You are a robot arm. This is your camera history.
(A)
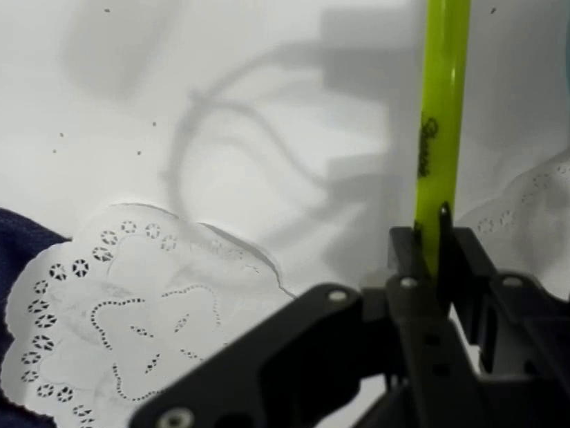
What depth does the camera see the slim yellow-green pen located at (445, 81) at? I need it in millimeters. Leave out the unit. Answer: 140
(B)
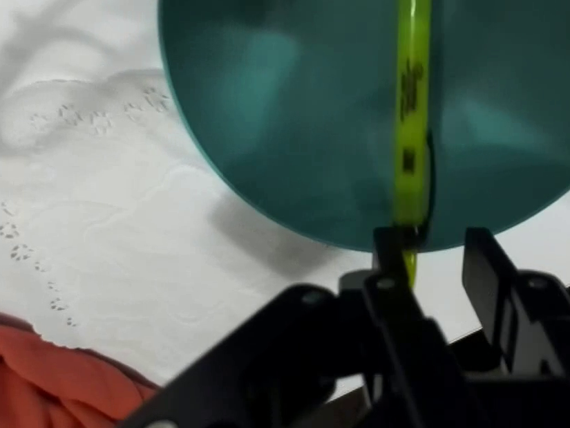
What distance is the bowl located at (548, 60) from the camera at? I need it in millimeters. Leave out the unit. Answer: 209
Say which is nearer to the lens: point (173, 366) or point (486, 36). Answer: point (486, 36)
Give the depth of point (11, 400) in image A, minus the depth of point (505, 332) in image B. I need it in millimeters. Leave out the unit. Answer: 285
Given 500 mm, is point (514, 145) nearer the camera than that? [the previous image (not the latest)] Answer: Yes.
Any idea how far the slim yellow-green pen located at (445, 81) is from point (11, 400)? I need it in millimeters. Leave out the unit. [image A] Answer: 418
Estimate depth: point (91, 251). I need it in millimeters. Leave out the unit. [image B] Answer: 323
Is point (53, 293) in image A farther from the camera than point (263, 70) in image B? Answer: Yes.
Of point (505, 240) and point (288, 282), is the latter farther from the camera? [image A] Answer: Yes.
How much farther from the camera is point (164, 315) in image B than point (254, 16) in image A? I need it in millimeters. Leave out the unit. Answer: 53
